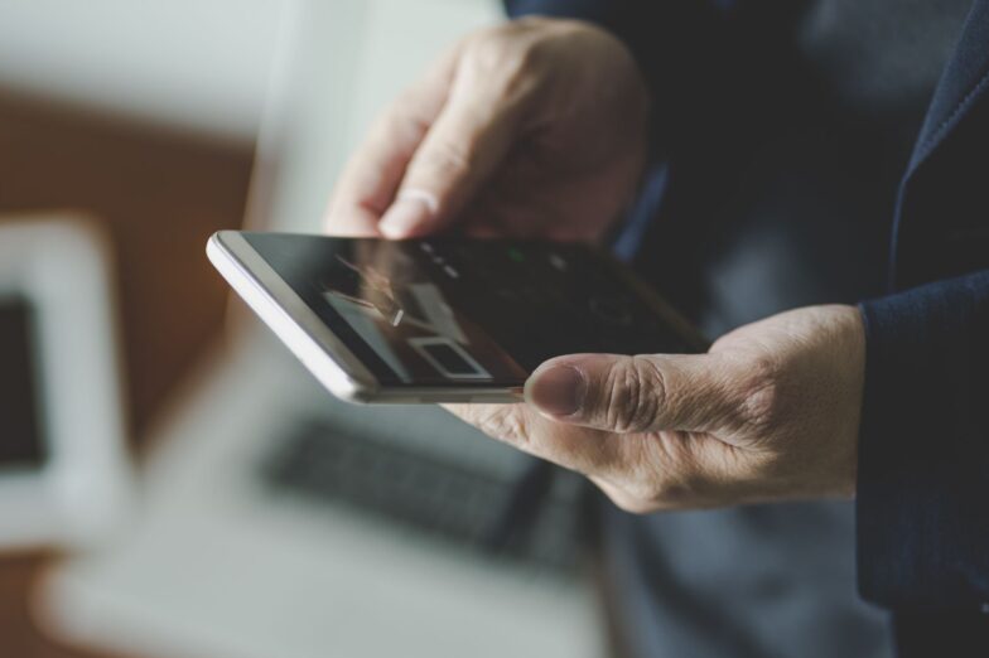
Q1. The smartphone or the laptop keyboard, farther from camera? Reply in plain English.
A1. The laptop keyboard sits farther back.

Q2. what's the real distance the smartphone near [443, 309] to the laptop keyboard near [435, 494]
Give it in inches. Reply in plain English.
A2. It comes to 13.8 inches.

